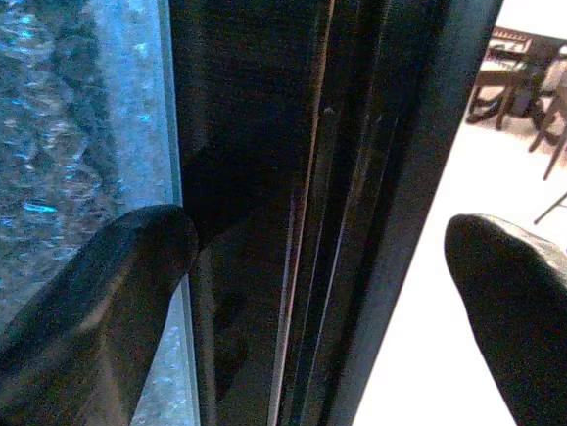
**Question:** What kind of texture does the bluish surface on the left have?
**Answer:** A bumpy, rippled texture

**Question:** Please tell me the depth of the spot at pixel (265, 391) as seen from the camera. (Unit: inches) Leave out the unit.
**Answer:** 5.4

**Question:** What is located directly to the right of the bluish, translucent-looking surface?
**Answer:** A dark, upright frame

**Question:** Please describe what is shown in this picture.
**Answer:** Two dark gripper fingers are positioned on either side of the edge of a dark door-like frame with a textured glass-like panel, with a pale floor and wooden furniture in the background.

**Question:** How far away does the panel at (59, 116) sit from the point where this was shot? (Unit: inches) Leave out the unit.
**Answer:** 3.2

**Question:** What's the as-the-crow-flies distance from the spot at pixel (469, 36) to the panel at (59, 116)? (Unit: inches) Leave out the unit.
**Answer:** 3.3

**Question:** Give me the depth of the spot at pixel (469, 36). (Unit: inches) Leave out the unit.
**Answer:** 2.9

